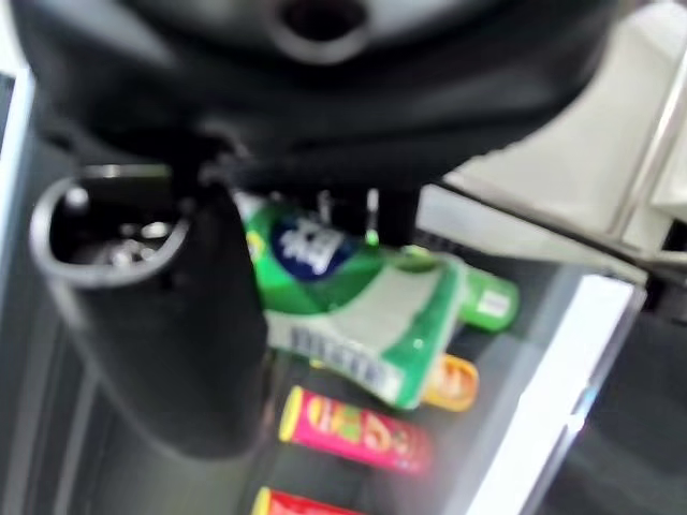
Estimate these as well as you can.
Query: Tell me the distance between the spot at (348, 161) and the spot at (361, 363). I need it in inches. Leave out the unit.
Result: 2.2
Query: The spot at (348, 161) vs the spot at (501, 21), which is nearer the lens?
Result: spot at (501, 21)
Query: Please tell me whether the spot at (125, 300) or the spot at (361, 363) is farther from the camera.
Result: spot at (361, 363)
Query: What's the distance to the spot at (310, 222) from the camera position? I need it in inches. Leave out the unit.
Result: 4.4
